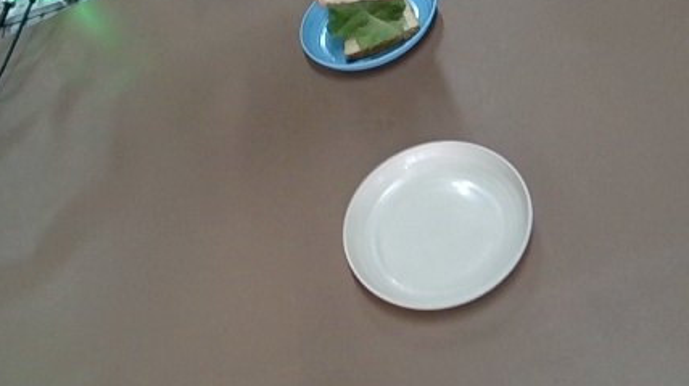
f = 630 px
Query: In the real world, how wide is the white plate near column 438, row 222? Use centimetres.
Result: 20
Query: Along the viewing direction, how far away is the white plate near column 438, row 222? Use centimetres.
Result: 66
